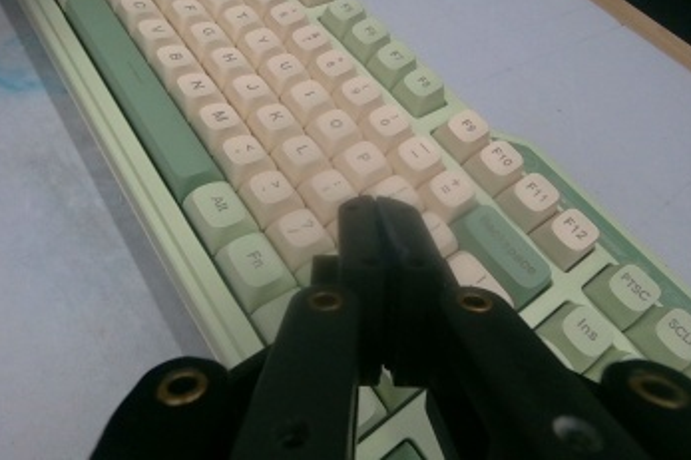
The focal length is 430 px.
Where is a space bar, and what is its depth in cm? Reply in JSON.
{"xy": [186, 166], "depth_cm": 14.9}
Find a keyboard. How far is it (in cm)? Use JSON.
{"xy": [267, 112], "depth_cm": 16.8}
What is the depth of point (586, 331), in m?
0.14
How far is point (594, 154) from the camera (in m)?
0.25
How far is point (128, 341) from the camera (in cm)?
14.0
